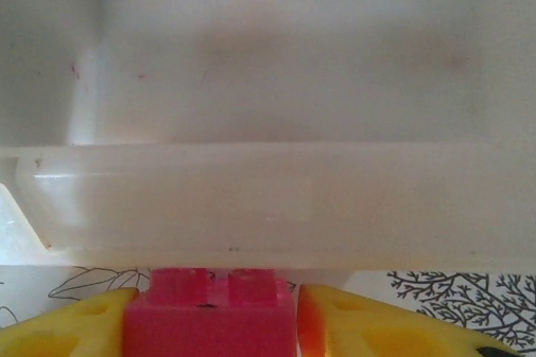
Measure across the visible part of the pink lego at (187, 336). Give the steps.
Physical size ≈ 3.1 cm
Edges: (123, 336), (295, 336)
Apparent size = 295 - 123 = 172 px
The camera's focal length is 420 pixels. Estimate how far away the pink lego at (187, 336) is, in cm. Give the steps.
Distance from the camera = focal length × physical size / apparent size = 420 × 3.1 / 172 = 7.6 cm
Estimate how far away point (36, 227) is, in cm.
7.2
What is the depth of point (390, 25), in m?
0.107
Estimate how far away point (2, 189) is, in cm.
6.6
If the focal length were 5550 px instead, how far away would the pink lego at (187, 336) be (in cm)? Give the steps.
Distance from the camera = focal length × physical size / apparent size = 5550 × 3.1 / 172 = 100.0 cm
